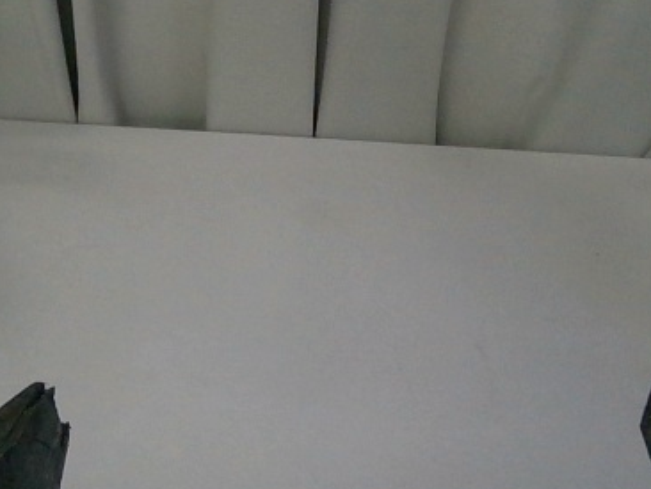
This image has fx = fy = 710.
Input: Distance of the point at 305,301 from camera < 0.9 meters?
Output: Yep.
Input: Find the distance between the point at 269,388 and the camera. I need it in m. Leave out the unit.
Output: 0.375
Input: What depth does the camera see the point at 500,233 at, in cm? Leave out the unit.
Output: 52.5
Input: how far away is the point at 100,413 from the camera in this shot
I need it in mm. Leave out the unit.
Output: 348
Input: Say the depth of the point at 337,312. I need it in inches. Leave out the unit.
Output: 17.0
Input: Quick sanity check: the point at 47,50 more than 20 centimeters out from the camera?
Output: Yep.
